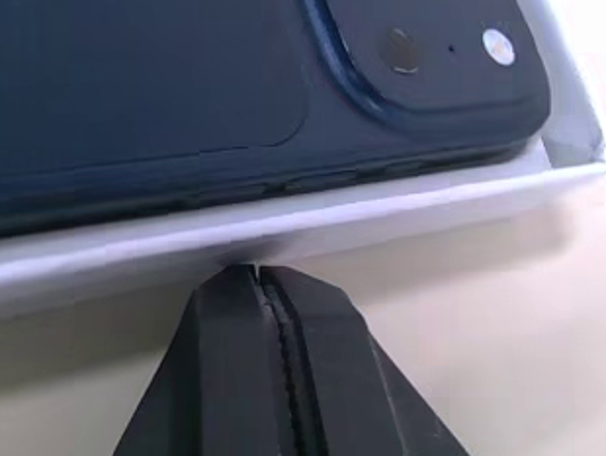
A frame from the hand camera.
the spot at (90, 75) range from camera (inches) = 3.1
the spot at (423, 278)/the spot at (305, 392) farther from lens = spot at (423, 278)
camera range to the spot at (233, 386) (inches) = 2.7
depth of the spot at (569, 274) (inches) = 6.1
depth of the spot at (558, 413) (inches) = 5.5
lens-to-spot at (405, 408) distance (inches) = 2.8
